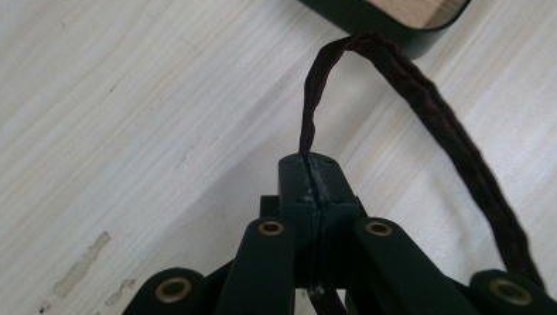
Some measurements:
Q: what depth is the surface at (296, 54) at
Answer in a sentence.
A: The surface at (296, 54) lies at roughly 16.9 centimeters from the camera.
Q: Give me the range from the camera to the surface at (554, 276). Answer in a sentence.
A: The camera is separated from the surface at (554, 276) by 14.1 centimeters.
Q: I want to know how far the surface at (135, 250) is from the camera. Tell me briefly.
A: The depth of the surface at (135, 250) is 15.6 centimeters.
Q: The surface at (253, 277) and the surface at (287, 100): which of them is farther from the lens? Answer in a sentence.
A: Comparing the surface at (253, 277) with the surface at (287, 100), the object at greater depth is the surface at (287, 100).
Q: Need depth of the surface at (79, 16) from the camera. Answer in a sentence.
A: The surface at (79, 16) appears at a camera distance of 18.0 centimeters.
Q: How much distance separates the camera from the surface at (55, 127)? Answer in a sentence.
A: The z-distance from the camera to the surface at (55, 127) is 16.9 centimeters.
